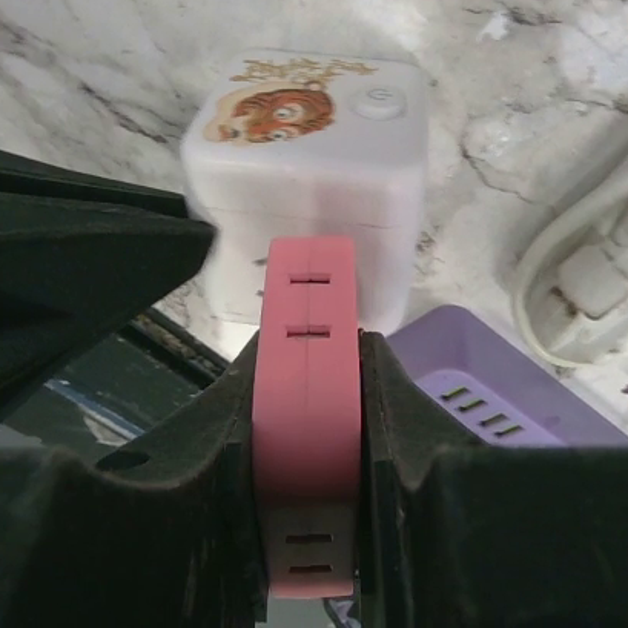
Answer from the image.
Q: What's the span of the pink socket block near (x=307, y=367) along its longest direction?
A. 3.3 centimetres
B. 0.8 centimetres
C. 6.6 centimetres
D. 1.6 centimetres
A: C. 6.6 centimetres
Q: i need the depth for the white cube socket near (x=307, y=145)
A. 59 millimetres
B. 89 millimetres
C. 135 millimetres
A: C. 135 millimetres
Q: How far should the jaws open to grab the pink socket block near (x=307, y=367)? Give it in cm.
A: 1.7 centimetres
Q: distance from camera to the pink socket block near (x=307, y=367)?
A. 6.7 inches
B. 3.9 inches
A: B. 3.9 inches
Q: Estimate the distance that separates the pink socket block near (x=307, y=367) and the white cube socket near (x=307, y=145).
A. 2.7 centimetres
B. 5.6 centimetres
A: B. 5.6 centimetres
